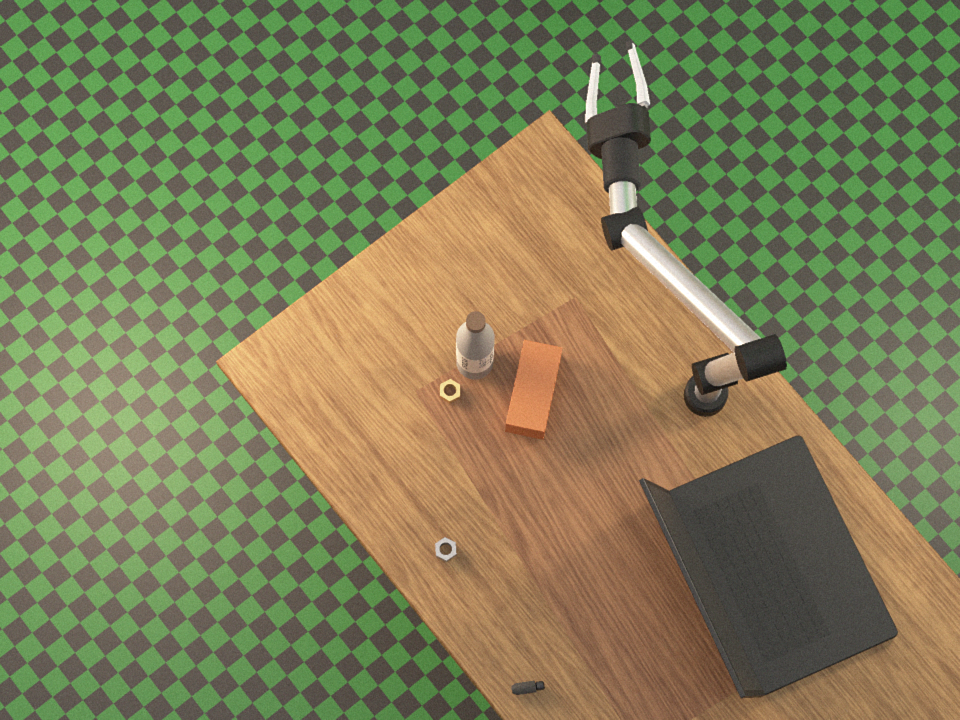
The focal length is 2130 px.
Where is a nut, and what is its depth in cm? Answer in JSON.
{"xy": [446, 385], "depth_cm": 342.3}
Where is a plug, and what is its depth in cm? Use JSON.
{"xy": [527, 687], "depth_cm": 328.8}
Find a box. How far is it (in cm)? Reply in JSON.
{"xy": [533, 389], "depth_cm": 338.1}
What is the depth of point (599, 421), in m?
3.42
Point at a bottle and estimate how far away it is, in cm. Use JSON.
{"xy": [475, 347], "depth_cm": 328.7}
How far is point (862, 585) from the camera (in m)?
3.34
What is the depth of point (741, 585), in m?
3.34
